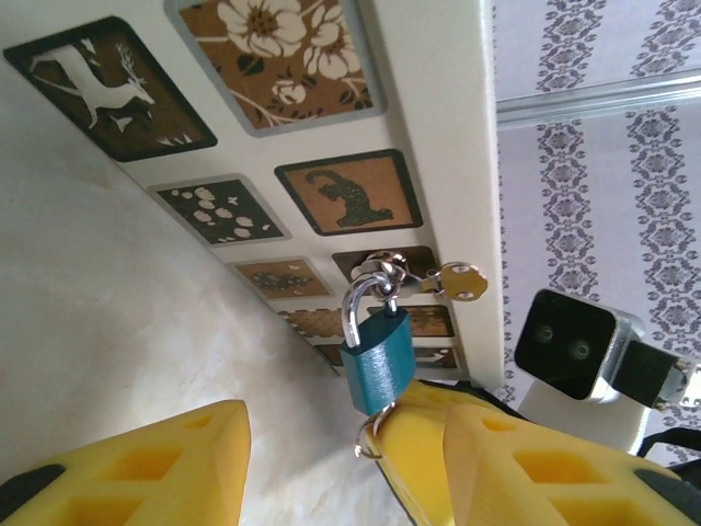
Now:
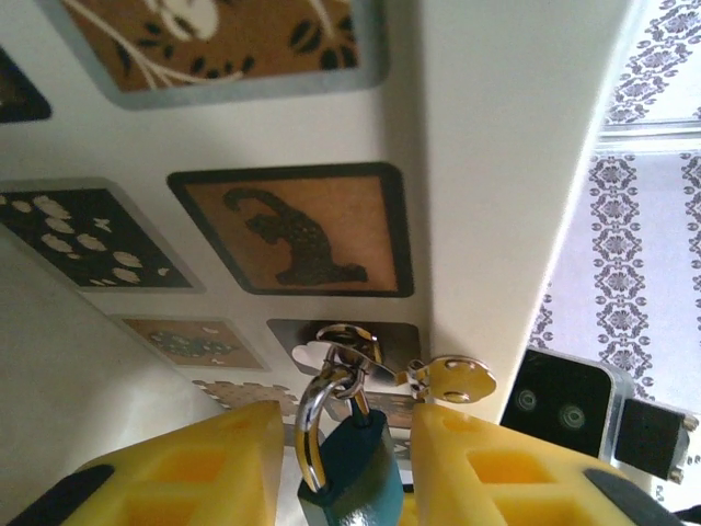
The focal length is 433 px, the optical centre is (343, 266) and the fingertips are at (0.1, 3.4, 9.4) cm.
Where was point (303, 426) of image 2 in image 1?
[347, 306]
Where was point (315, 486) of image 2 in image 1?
[352, 343]
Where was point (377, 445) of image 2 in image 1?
[399, 325]
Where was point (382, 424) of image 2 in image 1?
[405, 315]
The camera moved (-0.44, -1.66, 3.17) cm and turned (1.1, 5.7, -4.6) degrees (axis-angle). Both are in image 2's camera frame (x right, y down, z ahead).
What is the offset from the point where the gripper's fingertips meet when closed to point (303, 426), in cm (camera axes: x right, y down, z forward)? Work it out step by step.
In image 1: (347, 306)
Lens distortion: small
Without the rotation = (347, 306) rotated by (-1.1, -5.7, 4.6) degrees = (300, 313)
Shift in y = 313 - 426 = -113 px
Pixels from centre = 313 - 266 = 47 px
Depth = (focal length * move down - pixels from centre * move ahead) / shift = (433 * (-1.66) - 47 * 3.17) / (-113) = (-718.78 - 148.99) / (-113) = -867.77 / (-113) = 7.7 cm
Right of the camera = (x - centre x) * depth / focal length = (303 - 343) * 7.7 / 433 = -0.7 cm
Down from the camera = (y - centre y) * depth / focal length = (426 - 266) * 7.7 / 433 = 2.8 cm
From the fingertips = (right, down, depth) - fingertips = (-0.7, 2.8, 7.7) - (0.1, 3.4, 9.4) = (-0.8, -0.6, -1.7) cm
Between the fingers? maybe
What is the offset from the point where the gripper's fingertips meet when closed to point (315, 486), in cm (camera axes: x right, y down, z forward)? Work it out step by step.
In image 1: (352, 343)
Lens distortion: small
Without the rotation = (352, 343) rotated by (-1.1, -5.7, 4.6) degrees = (302, 351)
Shift in y = 351 - 486 = -135 px
Pixels from centre = 351 - 266 = 85 px
Depth = (focal length * move down - pixels from centre * move ahead) / shift = (433 * (-1.66) - 85 * 3.17) / (-135) = (-718.78 - 269.45) / (-135) = -988.23 / (-135) = 7.3 cm
Right of the camera = (x - centre x) * depth / focal length = (315 - 343) * 7.3 / 433 = -0.5 cm
Down from the camera = (y - centre y) * depth / focal length = (486 - 266) * 7.3 / 433 = 3.7 cm
From the fingertips = (right, down, depth) - fingertips = (-0.5, 3.7, 7.3) - (0.1, 3.4, 9.4) = (-0.6, 0.3, -2.1) cm
Between the fingers? yes
